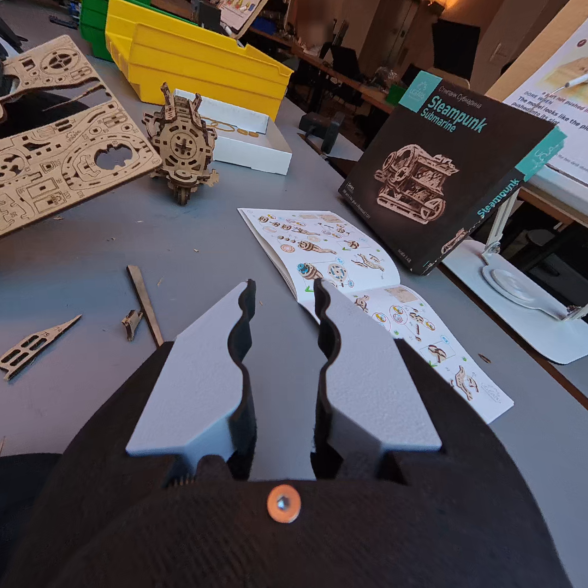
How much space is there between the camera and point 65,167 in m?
0.181

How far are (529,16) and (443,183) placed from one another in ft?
17.941

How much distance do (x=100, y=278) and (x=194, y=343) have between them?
0.160 meters

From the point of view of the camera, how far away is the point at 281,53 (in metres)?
3.787

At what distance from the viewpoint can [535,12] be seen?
3.661m

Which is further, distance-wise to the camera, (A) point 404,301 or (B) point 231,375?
(A) point 404,301

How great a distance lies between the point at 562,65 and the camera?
12.31 inches

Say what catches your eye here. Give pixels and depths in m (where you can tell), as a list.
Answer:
- open instruction booklet (354, 297)
- white stand (537, 315): 0.369 m
- partly built wooden model (181, 143): 0.281 m
- white tray (254, 143)
- thin strip (144, 304): 0.197 m
- dark kit box (438, 172): 0.329 m

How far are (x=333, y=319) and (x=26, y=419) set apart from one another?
0.155 m

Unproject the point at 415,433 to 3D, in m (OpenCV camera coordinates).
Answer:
(0.028, 0.032, 0.065)

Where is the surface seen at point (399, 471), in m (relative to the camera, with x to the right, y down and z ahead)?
(0.022, 0.037, 0.058)

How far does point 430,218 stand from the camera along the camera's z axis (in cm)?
32.8

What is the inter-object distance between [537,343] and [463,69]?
6.703 feet

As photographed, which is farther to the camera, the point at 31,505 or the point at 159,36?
the point at 159,36

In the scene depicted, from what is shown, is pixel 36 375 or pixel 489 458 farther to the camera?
pixel 36 375

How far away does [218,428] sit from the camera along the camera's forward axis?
0.066m

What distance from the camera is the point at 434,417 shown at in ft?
0.224

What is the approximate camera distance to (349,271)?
0.294 metres
